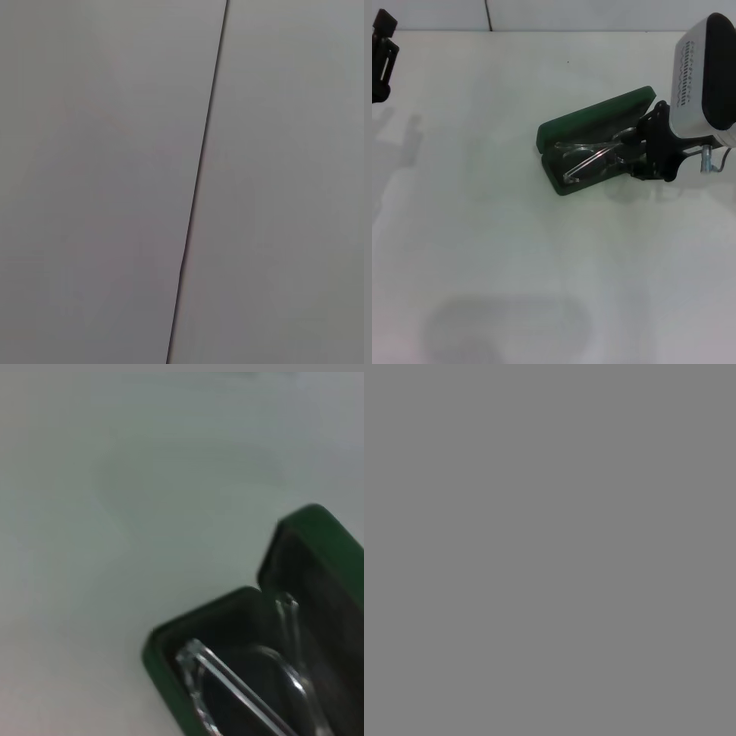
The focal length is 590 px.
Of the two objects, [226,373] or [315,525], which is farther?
[226,373]

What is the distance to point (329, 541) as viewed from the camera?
0.221m

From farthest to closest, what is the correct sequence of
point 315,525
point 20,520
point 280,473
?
point 280,473 → point 20,520 → point 315,525

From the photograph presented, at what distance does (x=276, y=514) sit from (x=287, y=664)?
106mm

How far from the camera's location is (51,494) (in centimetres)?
29.5

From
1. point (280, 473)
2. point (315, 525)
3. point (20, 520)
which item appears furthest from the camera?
point (280, 473)

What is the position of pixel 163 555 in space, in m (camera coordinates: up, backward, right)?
(-0.001, -0.294, -0.009)

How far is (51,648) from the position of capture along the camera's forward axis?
9.83 inches

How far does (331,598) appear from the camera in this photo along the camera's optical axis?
222 millimetres

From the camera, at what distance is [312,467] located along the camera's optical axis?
0.368m

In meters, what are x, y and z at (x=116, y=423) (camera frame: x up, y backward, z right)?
(0.075, -0.338, -0.038)

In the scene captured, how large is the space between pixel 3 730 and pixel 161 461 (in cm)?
17.0

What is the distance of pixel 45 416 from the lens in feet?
1.067

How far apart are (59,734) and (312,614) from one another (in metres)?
0.110

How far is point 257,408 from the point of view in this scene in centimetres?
38.6

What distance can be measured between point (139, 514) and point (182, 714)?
4.31 inches

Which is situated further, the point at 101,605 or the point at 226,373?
the point at 226,373

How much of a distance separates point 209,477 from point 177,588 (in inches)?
3.18

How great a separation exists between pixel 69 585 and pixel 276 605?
0.093 metres

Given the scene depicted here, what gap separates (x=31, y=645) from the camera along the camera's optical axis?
248 millimetres

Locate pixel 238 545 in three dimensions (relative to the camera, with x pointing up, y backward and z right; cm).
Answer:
(0.4, -31.3, 3.0)

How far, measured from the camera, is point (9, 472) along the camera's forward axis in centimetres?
29.6

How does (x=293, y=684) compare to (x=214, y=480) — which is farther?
(x=214, y=480)
